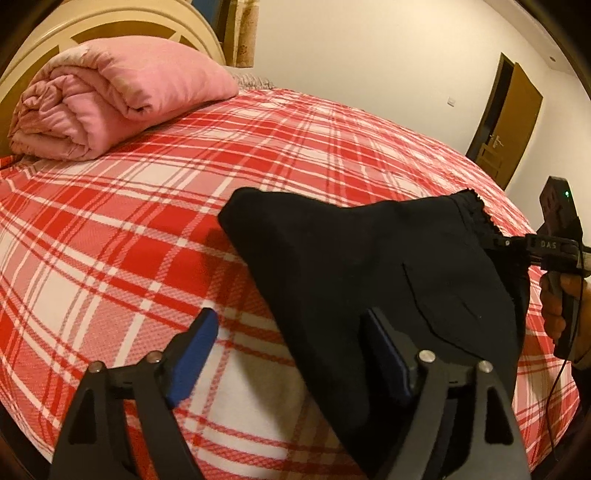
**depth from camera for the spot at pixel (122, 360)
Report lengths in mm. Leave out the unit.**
89

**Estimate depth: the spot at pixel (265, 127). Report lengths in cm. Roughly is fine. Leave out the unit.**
39

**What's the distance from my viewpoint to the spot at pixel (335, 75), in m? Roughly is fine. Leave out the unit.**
1.56

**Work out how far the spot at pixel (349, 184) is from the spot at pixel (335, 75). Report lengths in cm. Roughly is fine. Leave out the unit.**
202

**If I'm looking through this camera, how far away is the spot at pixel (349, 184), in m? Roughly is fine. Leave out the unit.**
0.28

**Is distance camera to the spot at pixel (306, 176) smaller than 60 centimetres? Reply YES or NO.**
YES

